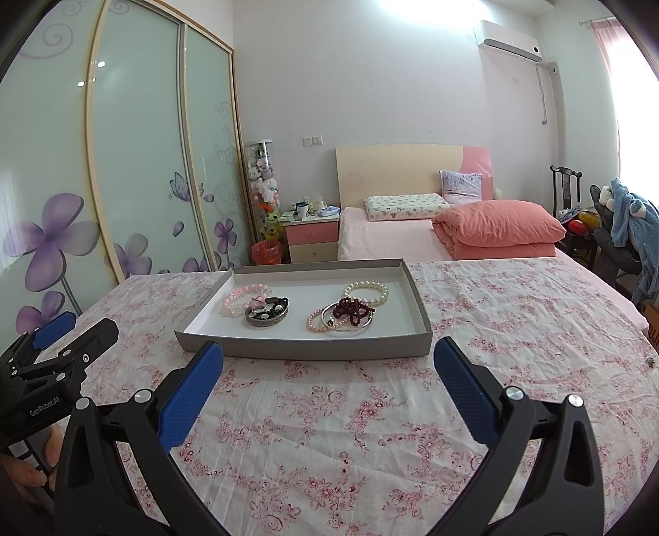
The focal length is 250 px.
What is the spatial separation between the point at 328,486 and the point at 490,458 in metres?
0.168

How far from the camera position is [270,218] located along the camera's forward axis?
7.164 feet

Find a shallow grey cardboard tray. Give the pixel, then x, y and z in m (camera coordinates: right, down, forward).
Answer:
(305, 346), at (-0.025, 0.086, 0.269)

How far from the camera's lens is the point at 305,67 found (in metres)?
1.787

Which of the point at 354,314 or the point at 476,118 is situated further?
the point at 476,118

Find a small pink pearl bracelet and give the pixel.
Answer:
(317, 321)

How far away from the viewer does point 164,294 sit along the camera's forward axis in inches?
18.48

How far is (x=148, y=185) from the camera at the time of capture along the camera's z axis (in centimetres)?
105.8

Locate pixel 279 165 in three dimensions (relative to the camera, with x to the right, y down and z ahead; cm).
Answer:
(-46.2, -94.7, 220.5)

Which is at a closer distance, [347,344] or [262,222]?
[347,344]

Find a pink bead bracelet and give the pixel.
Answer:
(240,297)

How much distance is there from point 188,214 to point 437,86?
2.351m

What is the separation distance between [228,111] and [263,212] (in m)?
1.019

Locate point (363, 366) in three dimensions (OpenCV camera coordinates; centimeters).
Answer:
(3.9, 10.9, 26.6)

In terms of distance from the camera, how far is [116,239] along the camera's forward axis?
0.848 meters

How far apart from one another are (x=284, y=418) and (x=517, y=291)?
1.312 ft

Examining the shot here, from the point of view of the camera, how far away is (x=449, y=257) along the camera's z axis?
1201 millimetres

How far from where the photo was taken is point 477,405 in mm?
61

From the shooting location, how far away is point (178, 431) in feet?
0.192

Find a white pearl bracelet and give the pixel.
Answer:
[367, 291]

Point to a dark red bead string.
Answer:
[351, 309]

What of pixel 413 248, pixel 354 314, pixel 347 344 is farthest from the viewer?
pixel 413 248
